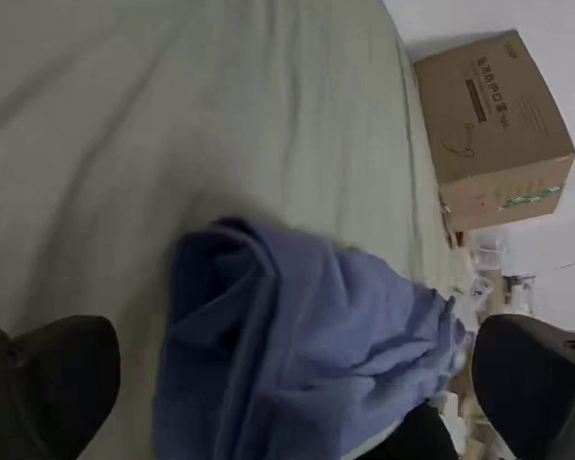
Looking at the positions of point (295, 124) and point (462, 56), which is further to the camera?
point (462, 56)

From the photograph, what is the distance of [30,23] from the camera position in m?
0.075

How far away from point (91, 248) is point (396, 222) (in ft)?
1.294

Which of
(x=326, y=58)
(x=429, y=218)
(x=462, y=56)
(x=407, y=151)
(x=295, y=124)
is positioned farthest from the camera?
(x=462, y=56)

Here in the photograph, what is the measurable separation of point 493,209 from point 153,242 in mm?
1317

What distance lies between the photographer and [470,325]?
0.916 m

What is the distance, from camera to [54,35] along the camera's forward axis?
3.33 inches

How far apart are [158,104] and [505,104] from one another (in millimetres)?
1182

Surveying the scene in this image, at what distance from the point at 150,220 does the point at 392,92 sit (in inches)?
23.37

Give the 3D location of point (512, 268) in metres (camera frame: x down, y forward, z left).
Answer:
(0.438, 2.491, -2.048)

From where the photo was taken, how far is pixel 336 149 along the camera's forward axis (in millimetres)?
288

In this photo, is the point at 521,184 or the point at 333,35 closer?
the point at 333,35

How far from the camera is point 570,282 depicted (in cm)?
237.0

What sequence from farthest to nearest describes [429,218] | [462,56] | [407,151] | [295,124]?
[462,56], [429,218], [407,151], [295,124]

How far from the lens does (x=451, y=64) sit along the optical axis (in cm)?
105.9

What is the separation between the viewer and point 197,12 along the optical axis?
0.498 ft

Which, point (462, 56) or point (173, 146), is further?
point (462, 56)

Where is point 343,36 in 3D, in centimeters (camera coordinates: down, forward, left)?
(-26.0, 37.4, -7.6)

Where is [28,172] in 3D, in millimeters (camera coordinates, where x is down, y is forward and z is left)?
(-14, 80, 83)

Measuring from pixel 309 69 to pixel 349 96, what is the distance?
0.329ft

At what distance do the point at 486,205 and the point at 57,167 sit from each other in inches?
51.03

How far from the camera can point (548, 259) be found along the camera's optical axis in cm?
232.3

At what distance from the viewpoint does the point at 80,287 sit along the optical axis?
92 millimetres
